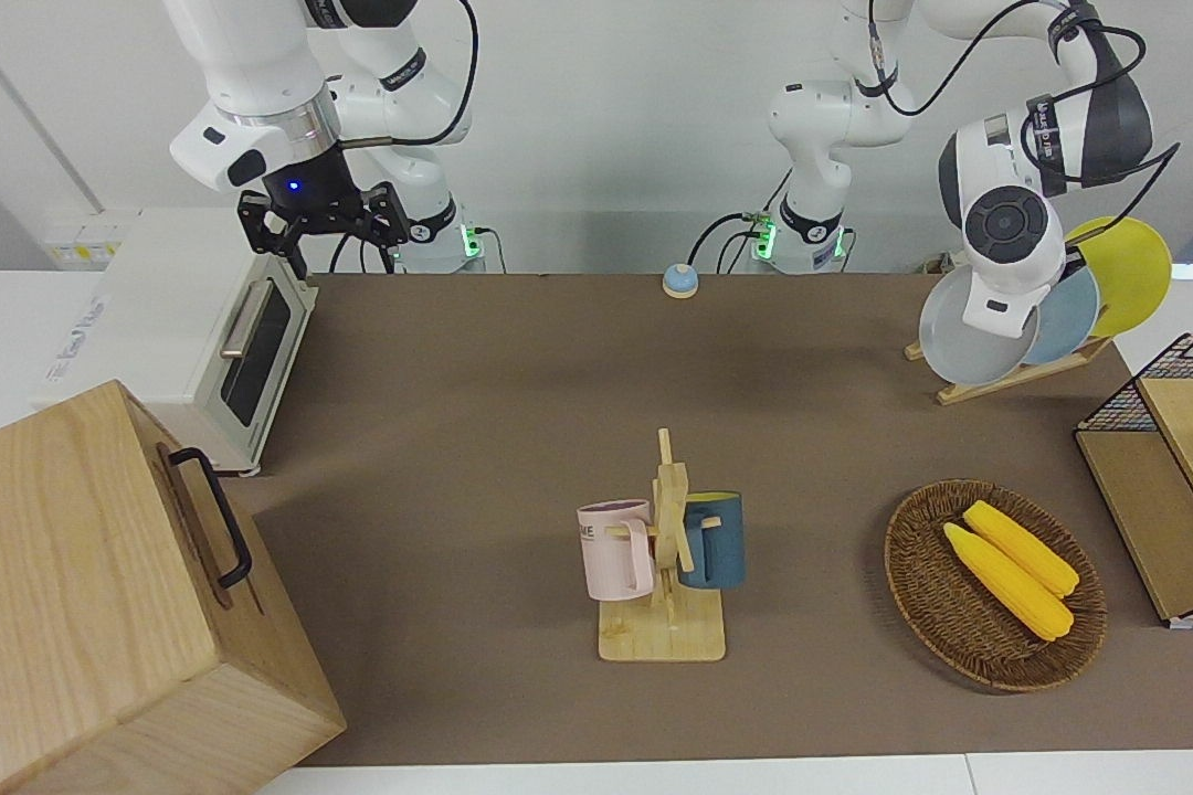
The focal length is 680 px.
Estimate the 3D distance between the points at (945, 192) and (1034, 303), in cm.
16.6
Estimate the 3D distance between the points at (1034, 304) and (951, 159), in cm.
19.2
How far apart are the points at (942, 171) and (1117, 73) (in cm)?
16.4
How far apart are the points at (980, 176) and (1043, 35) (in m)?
0.198
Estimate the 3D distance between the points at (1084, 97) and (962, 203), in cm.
13.4
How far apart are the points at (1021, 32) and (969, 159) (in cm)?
18.7
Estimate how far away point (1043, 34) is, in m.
0.722
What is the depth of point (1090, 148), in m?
0.638
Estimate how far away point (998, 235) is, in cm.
64.9
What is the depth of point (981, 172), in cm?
67.3
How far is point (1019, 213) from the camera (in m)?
0.637
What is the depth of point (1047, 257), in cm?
66.1
